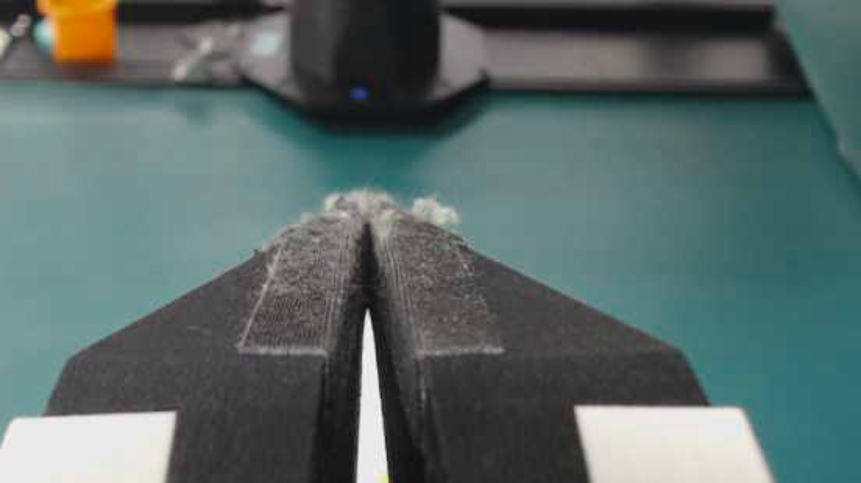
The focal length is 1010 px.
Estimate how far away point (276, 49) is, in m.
0.858
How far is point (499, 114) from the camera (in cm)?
79.3
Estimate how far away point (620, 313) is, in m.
0.100
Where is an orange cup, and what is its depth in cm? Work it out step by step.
Pixel: (83, 14)
Opposite edges: (52, 26), (116, 26)
Size in the image = 116 - 52 = 64 px
Real size ~ 5.2 cm
Distance = focal length * real size / size in the image = 1010 * 5.2 / 64 = 82.1 cm
